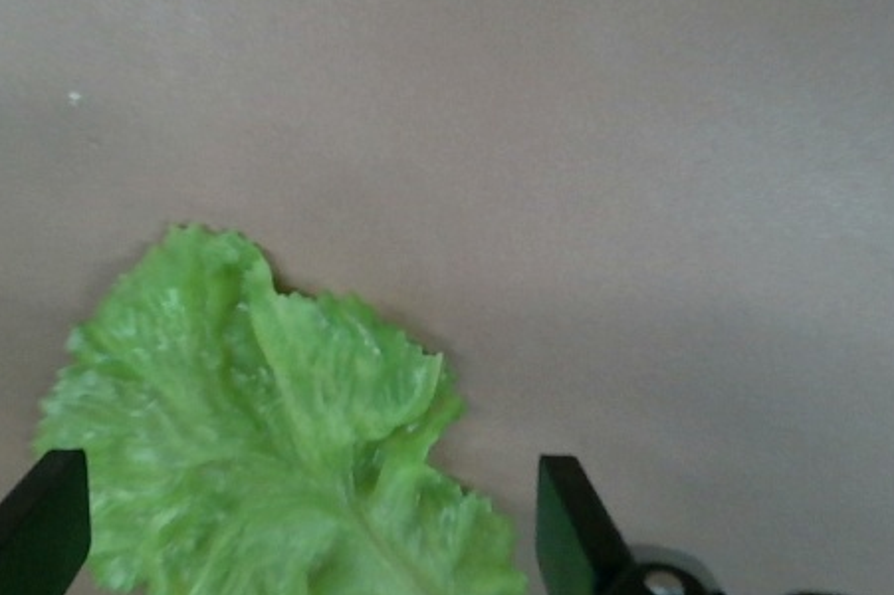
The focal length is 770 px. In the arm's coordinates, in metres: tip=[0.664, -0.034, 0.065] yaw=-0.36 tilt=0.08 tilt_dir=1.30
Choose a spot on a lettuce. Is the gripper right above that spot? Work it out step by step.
Lettuce: at (256, 427)
Going straight down, the gripper lands at: (329, 407)
Gap right in the image ≈ -0.022 m
Gap up in the image ≈ -0.008 m
Image right, in the arm's axes = (cos(yaw), sin(yaw)) = (cos(-0.36), sin(-0.36)) = (0.936, -0.352)
Image up, in the arm's axes = (-sin(yaw), cos(yaw)) = (0.352, 0.936)
Move = gap right × image right + gap up × image up = -0.022 × (0.936, -0.352) + (-0.008) × (0.352, 0.936) = (-0.023, 0.000) m
Goal = tip + move = (0.664, -0.034) + (-0.023, 0.000) = (0.641, -0.034) m
Distance to move = √((-0.023)² + 0.000²) = 0.023 m
Lined up (within 0.02 m)? 0.023 ≥ 0.02, so no
